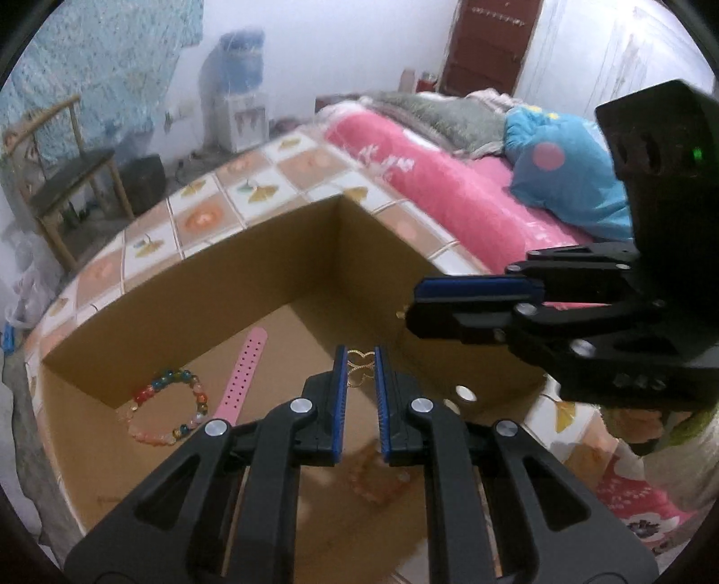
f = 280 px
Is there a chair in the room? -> Yes, there is a wooden chair on the left.
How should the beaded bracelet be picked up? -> Grip it gently by a few beads and lift slowly so the string isn't strained.
Which is the far one, the open cardboard box at pixel column 252, row 252 or the surface at column 408, row 81? Answer in a sentence. -> Comparing how far the open cardboard box at pixel column 252, row 252 and the surface at column 408, row 81 are from the camera, the farther is the surface at column 408, row 81.
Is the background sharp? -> No, the background looks somewhat soft and grainy.
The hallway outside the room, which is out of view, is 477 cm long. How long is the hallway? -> The hallway is 477 cm long.
I need the actual distance from the pink quilt at pixel column 450, row 189 to the open cardboard box at pixel column 252, row 252, not the on-screen one. (Unit: metres) Answer in a sentence. -> The segment joining the pink quilt at pixel column 450, row 189 and the open cardboard box at pixel column 252, row 252 has a length of 0.343 m.
